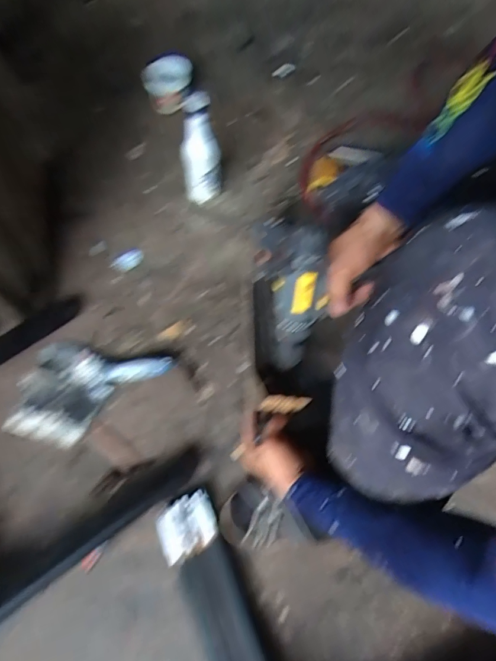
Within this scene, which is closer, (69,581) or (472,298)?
(472,298)

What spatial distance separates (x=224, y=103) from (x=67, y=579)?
3.288ft

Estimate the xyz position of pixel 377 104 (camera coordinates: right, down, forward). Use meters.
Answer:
(0.337, -0.588, 1.006)

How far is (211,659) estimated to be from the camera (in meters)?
0.49

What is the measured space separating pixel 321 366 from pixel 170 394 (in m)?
0.27

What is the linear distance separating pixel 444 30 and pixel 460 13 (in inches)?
3.13

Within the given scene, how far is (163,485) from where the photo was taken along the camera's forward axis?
581 millimetres

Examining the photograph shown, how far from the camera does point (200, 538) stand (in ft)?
1.77

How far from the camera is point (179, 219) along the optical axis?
2.603 feet

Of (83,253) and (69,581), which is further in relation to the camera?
(83,253)

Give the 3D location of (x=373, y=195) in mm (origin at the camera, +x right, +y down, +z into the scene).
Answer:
(181, -194, 556)

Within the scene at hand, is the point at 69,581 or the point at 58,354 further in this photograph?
the point at 58,354

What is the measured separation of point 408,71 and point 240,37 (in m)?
0.51

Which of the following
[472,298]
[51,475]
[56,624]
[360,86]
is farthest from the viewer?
[360,86]

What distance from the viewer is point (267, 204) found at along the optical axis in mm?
831

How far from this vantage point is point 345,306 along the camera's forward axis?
0.48m

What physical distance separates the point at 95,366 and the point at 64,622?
0.36 metres

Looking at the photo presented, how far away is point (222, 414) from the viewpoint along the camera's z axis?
64.0 cm

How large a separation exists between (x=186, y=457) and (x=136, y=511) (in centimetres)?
10.2

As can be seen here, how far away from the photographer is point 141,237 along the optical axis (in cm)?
77.0

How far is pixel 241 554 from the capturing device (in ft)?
1.79

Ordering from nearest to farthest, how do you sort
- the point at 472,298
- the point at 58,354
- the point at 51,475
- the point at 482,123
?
the point at 472,298, the point at 482,123, the point at 51,475, the point at 58,354

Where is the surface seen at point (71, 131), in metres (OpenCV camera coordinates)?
(-0.412, -0.465, 0.901)
